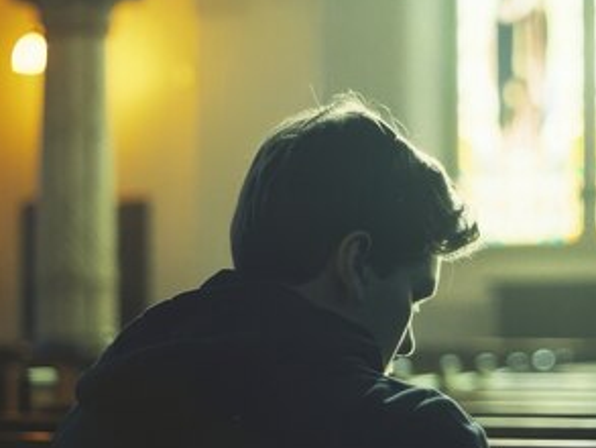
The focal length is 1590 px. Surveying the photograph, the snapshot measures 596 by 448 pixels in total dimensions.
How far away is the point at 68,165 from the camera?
788cm

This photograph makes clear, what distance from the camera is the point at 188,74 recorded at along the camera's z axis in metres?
11.5

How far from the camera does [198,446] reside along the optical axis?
162 centimetres

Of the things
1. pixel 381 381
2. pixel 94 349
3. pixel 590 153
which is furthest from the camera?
pixel 590 153

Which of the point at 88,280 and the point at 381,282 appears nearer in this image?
the point at 381,282

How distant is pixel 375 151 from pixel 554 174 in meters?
9.45

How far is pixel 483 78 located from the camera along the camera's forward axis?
36.8ft

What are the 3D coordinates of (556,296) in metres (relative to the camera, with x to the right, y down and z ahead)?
(1.70, 0.48, 10.38)

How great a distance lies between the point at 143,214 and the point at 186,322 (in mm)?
9961

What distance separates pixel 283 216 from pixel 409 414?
287 mm

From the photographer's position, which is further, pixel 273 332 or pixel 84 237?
pixel 84 237

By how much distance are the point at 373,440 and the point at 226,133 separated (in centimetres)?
989

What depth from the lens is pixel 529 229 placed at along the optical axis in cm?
1097

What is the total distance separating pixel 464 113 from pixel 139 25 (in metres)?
2.50

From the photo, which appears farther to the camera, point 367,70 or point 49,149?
point 367,70

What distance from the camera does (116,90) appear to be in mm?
11843

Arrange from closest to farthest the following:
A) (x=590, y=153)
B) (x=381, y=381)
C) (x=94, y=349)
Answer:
(x=381, y=381), (x=94, y=349), (x=590, y=153)

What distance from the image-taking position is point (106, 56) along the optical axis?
803 centimetres

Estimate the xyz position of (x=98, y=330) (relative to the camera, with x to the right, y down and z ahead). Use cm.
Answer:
(-100, 54, 802)

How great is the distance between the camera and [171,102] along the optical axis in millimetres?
11651

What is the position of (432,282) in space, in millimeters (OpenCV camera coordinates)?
(151, 65, 1780)

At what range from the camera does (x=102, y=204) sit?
26.1 feet

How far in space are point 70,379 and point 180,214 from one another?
16.0 feet
